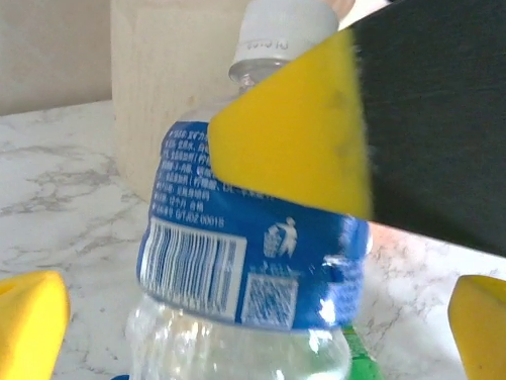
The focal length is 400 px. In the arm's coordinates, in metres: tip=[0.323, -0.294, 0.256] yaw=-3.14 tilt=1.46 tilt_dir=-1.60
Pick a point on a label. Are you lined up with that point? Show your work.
Label: pixel (236, 256)
Going straight down, the gripper lands at: (258, 294)
Gap right in the image ≈ -0.008 m
Gap up in the image ≈ 0.001 m
Image right, in the arm's axes = (cos(yaw), sin(yaw)) = (cos(-3.14), sin(-3.14)) = (-1.000, -0.002)
Image up, in the arm's axes = (-sin(yaw), cos(yaw)) = (0.002, -1.000)
Move = gap right × image right + gap up × image up = -0.008 × (-1.000, -0.002) + 0.001 × (0.002, -1.000) = (0.008, -0.001) m
Goal = tip + move = (0.323, -0.294) + (0.008, -0.001) = (0.331, -0.295) m
Distance to move = √(0.008² + (-0.001)²) = 0.008 m
Lined up (within 0.02 m)? 0.008 < 0.02, so yes
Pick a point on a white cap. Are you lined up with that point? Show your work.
White cap: pixel (283, 25)
Going straight down, the gripper lands at: (258, 294)
Gap right in the image ≈ -0.006 m, ignoring height (the point only appears right of the landing spot because of the viewpoint)
Gap up in the image ≈ 0.053 m
Image right, in the arm's axes = (cos(yaw), sin(yaw)) = (cos(-3.14), sin(-3.14)) = (-1.000, -0.002)
Image up, in the arm's axes = (-sin(yaw), cos(yaw)) = (0.002, -1.000)
Move = gap right × image right + gap up × image up = -0.006 × (-1.000, -0.002) + 0.053 × (0.002, -1.000) = (0.006, -0.053) m
Goal = tip + move = (0.323, -0.294) + (0.006, -0.053) = (0.329, -0.347) m
Distance to move = √(0.006² + (-0.053)²) = 0.053 m
Lined up (within 0.02 m)? 0.053 ≥ 0.02, so no
